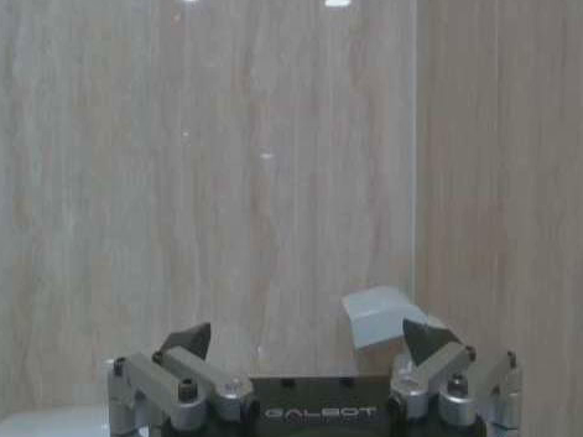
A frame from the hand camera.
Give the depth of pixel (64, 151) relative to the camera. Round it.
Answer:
68 cm
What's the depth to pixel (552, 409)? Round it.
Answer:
41 cm
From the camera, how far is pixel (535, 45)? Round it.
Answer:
43 cm
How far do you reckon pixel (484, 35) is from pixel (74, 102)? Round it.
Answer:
64 cm
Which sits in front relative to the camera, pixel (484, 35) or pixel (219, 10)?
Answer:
pixel (484, 35)
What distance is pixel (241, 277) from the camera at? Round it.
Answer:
71 cm
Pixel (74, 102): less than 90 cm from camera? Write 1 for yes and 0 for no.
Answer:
1
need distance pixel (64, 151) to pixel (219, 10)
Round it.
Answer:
32 cm
